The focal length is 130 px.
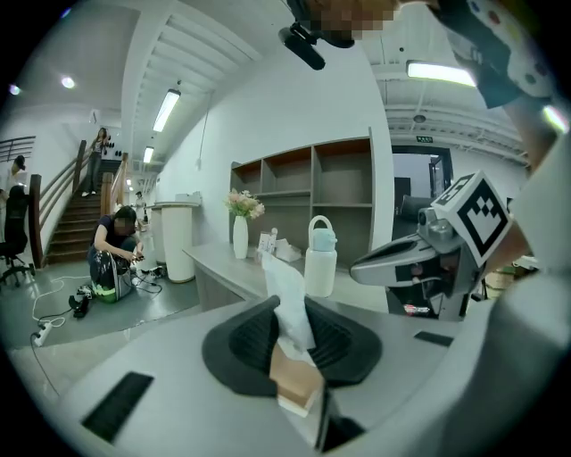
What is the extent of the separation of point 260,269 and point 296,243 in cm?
31.5

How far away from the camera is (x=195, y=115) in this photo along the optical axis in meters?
1.714

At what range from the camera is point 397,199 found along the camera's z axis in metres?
2.865

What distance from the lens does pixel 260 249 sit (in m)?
0.620

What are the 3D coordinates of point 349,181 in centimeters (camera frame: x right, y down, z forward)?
(29.8, -22.4, 59.9)

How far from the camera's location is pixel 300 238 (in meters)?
0.765

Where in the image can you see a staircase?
[72,223]

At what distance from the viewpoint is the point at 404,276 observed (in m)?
0.112

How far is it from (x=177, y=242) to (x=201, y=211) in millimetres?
543

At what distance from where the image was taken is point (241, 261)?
0.603 metres

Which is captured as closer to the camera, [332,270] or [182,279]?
[332,270]

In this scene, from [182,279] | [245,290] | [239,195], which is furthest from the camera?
[182,279]

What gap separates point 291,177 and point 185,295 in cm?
122.9

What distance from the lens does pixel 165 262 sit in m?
1.339

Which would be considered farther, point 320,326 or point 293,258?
point 293,258

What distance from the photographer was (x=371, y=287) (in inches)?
14.86

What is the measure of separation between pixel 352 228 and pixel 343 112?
2.081ft

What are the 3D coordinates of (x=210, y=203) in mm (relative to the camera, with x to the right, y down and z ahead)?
(-837, -267, 1322)
